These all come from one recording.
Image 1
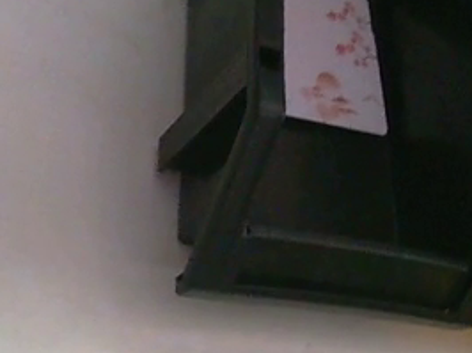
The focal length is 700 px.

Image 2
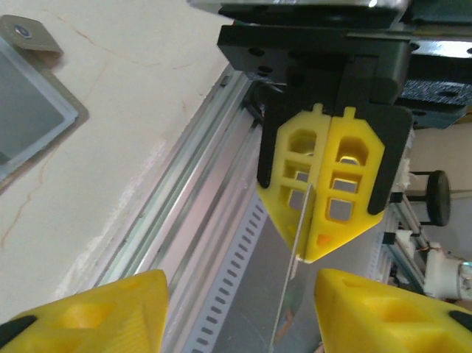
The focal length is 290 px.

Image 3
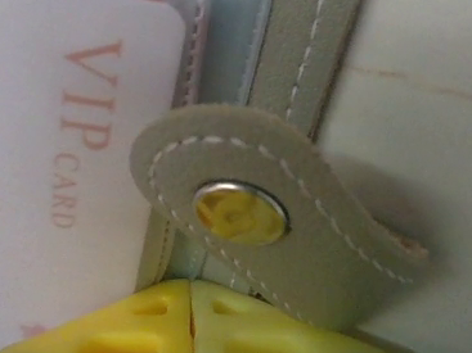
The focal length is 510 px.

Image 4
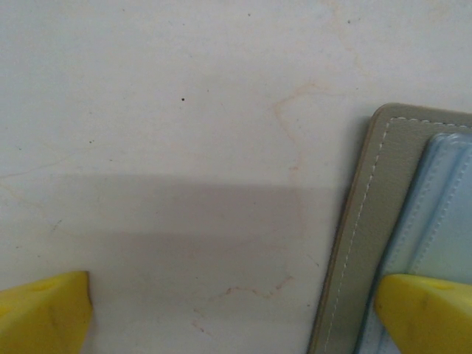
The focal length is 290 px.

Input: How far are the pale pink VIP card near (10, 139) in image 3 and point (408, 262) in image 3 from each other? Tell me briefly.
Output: Roughly 0.056 m.
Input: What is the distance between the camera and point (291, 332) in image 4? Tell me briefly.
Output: About 0.090 m.
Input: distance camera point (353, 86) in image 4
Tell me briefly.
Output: About 0.070 m from the camera.
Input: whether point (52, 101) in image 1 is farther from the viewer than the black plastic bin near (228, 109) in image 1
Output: yes
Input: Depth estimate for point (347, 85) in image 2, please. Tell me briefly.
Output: About 0.099 m.
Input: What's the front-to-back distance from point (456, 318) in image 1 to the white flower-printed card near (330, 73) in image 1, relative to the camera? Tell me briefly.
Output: 0.046 m more distance.
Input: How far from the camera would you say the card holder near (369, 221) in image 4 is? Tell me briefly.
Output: It's about 0.078 m away.
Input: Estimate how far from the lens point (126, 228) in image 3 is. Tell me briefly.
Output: Its depth is about 0.080 m.
